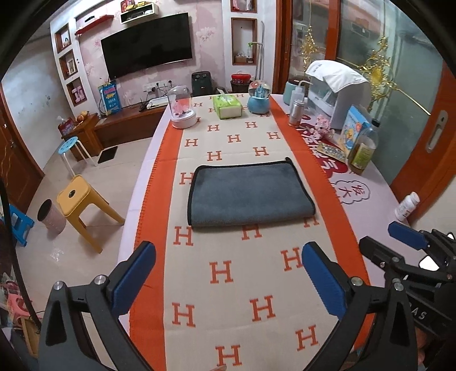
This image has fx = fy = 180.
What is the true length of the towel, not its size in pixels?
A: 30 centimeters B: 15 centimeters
A
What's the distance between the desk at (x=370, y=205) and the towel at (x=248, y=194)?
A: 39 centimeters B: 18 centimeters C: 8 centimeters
A
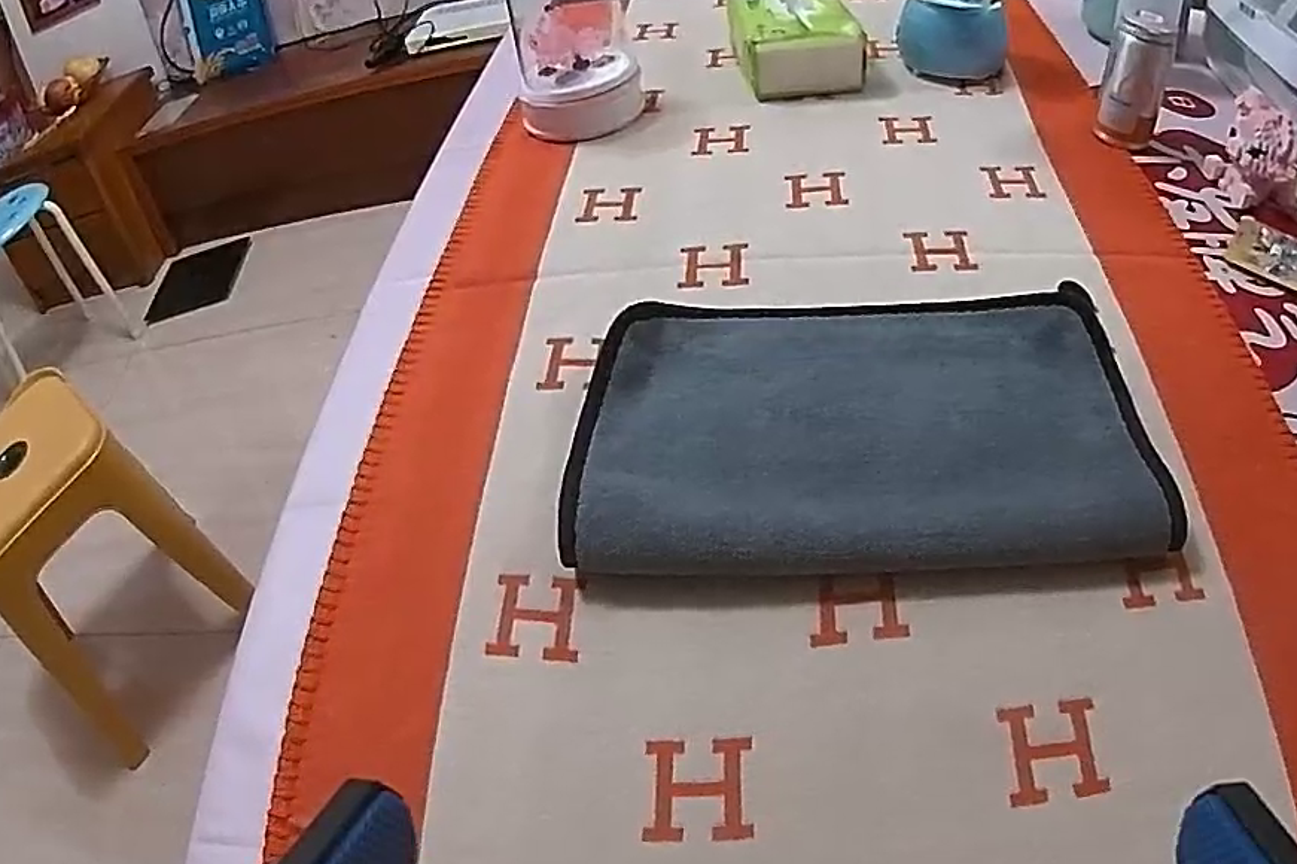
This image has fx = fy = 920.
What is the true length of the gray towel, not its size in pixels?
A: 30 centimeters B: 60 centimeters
A
